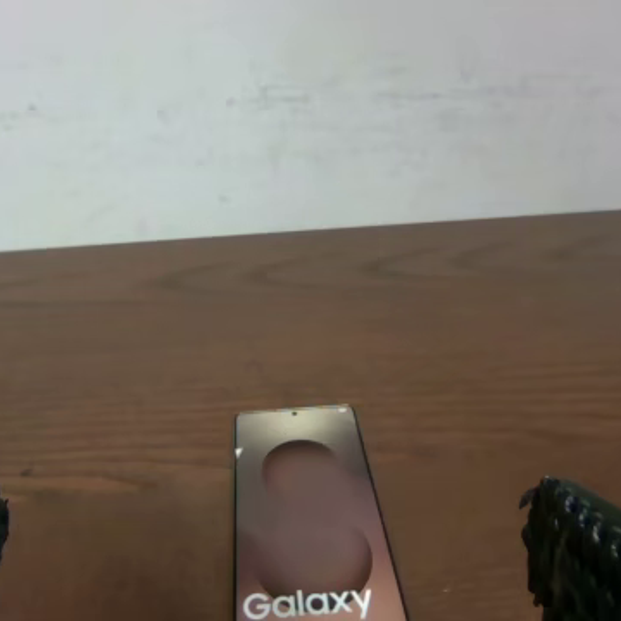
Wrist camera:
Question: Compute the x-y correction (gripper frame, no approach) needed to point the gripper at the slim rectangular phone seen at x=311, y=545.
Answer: 19 mm right, 149 mm down.

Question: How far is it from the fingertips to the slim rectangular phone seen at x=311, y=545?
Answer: Roughly 194 mm.

